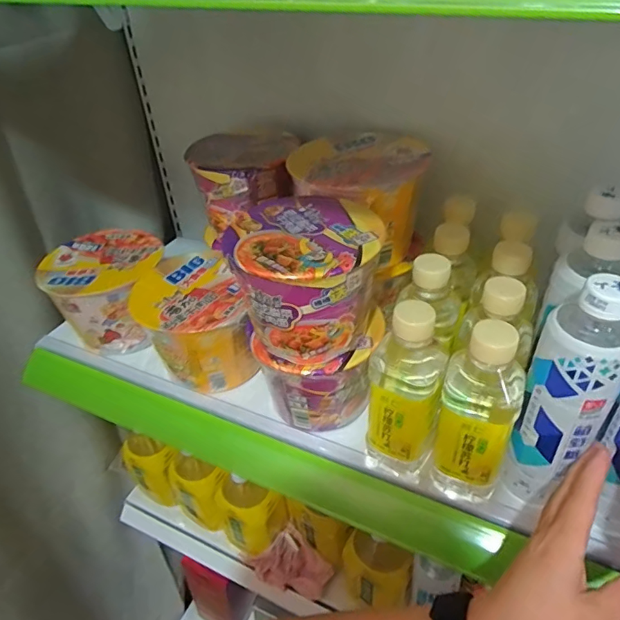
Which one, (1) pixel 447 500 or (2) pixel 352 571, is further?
(2) pixel 352 571

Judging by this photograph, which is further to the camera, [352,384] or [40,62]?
[40,62]

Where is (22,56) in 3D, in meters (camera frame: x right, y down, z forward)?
(-0.340, -0.299, 0.562)

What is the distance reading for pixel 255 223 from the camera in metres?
0.420

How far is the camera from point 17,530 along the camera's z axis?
2.523 feet

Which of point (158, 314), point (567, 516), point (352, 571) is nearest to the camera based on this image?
point (567, 516)

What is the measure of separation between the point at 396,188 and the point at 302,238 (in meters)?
0.121

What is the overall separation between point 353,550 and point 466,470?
0.323 m

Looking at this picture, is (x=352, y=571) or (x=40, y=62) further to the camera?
(x=352, y=571)

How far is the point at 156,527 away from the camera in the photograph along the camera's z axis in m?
0.883

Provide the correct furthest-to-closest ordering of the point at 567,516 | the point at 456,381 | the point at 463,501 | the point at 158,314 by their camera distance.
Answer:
the point at 158,314 > the point at 463,501 > the point at 456,381 > the point at 567,516

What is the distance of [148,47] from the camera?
0.665 metres

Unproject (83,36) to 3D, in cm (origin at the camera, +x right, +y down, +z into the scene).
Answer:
(-28.7, -34.8, 60.5)

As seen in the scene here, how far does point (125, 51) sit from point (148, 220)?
250 millimetres

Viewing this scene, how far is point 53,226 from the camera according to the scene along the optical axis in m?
0.677

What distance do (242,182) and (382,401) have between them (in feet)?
0.920

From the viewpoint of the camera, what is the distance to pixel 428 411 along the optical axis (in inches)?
15.65

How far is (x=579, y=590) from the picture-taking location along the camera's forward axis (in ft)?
0.968

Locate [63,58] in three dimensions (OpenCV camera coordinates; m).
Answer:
(-0.313, -0.320, 0.605)

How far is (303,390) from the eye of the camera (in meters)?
0.440

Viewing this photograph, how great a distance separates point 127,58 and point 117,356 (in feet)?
1.336

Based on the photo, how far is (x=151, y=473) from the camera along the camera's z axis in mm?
807

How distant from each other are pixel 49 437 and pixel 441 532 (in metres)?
0.633
